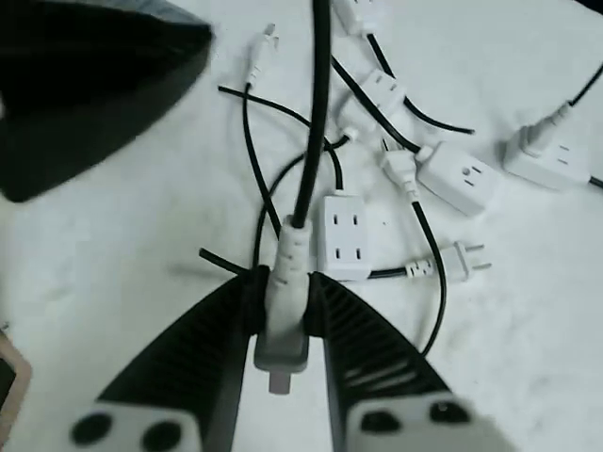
[request] Of the single outlet socket at x=462, y=180 and the surface at x=145, y=121, which is a longer way from the camera?
[reply] The single outlet socket at x=462, y=180
[request] Between the white double outlet block at x=344, y=236 and the pale plug at x=281, y=325, which is nearer the lens?
[reply] The pale plug
[request] How far away does the loose two-prong plug at x=457, y=259 sit from the point where this was shot in centimeters?
[reply] 26.0cm
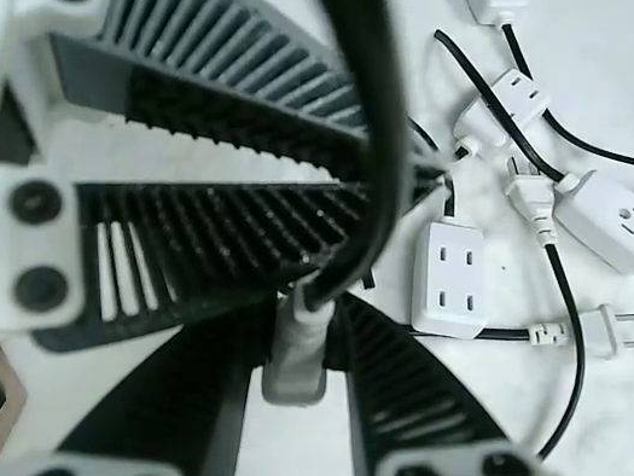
[request] Of the plug at x=295, y=360 and the surface at x=341, y=450, which is a longer way from the camera?
[reply] The surface at x=341, y=450
[request] Between the surface at x=313, y=348 and the surface at x=166, y=133, which is nearer the lens?
[reply] The surface at x=313, y=348
[request] How far away does the surface at x=35, y=359 sit from the point where this was shot in centimeters?
[reply] 22.9cm
